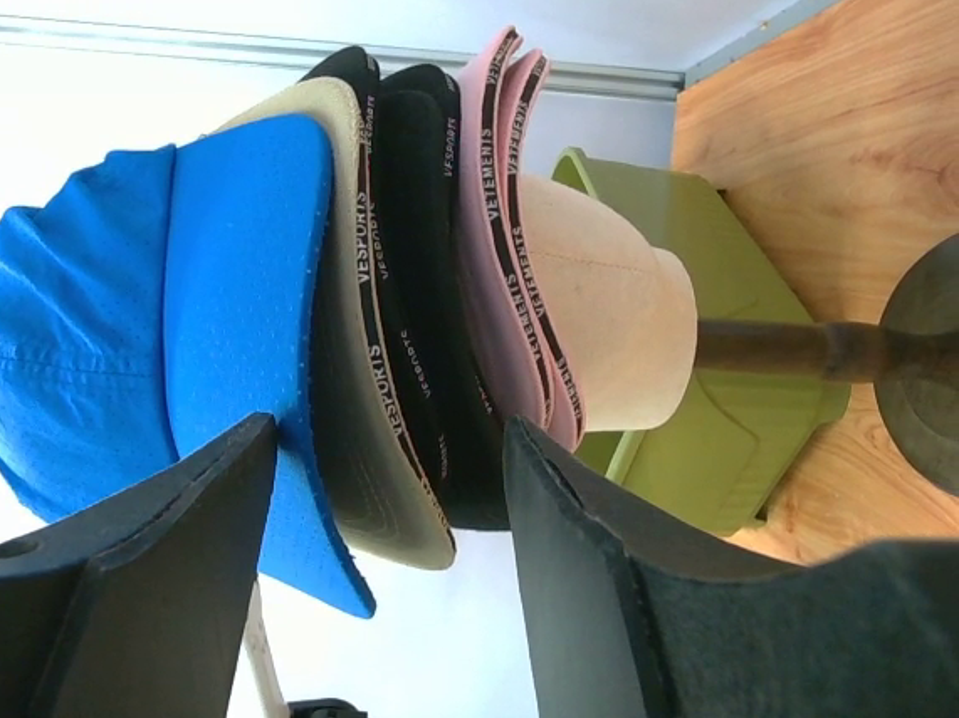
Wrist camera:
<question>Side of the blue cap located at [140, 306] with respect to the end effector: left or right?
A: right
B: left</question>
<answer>B</answer>
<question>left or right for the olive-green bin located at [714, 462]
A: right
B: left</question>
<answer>A</answer>
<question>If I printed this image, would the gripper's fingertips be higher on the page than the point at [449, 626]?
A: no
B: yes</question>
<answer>B</answer>
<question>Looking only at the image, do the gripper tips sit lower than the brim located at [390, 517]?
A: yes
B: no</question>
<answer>B</answer>
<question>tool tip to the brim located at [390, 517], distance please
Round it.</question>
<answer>0.03 metres</answer>
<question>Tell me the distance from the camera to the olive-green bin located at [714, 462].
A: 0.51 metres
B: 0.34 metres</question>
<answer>A</answer>
